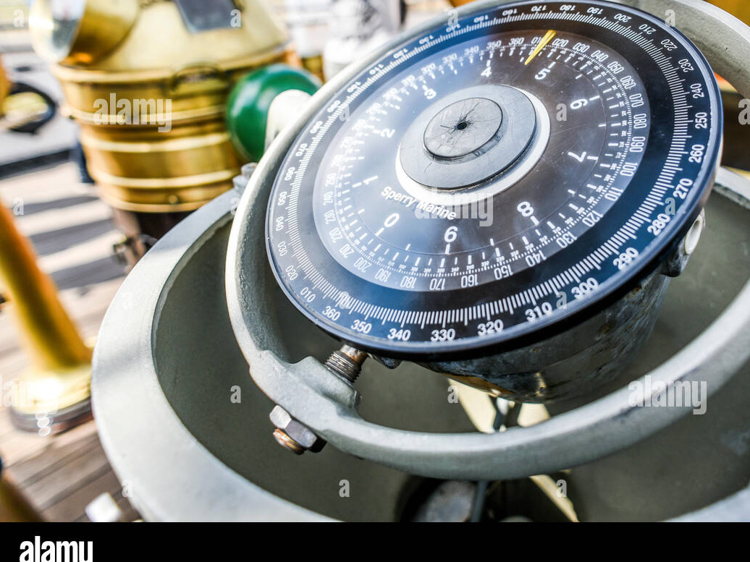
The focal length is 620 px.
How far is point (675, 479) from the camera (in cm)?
42.8
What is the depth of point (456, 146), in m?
0.319
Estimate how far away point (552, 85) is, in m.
0.330
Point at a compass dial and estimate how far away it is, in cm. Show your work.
Pixel: (494, 179)
Opposite edges: (279, 280), (711, 77)
Span in pixels = sqrt((711 - 279)^2 + (280 - 77)^2) = 477 px
True span ≈ 23.9 cm
Depth = focal length * true span / span in pixels = 620 * 23.9 / 477 = 31.1 cm
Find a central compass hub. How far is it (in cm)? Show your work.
Pixel: (468, 137)
Opposite edges: (402, 168), (534, 107)
Span in pixels = sqrt((534 - 402)^2 + (168 - 107)^2) = 145 px
True span ≈ 7.5 cm
Depth = focal length * true span / span in pixels = 620 * 7.5 / 145 = 32.1 cm
